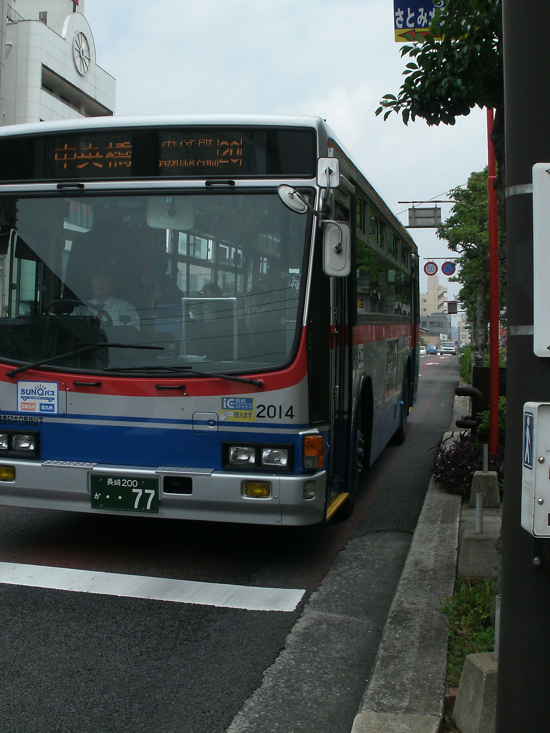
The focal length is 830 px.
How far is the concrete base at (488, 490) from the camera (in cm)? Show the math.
Opposite edges: (484, 471), (484, 507)
Physical span ≈ 28.6 cm
Apparent span = 507 - 471 = 36 px
Depth = focal length * physical span / apparent span = 830 * 28.6 / 36 = 659.4 cm
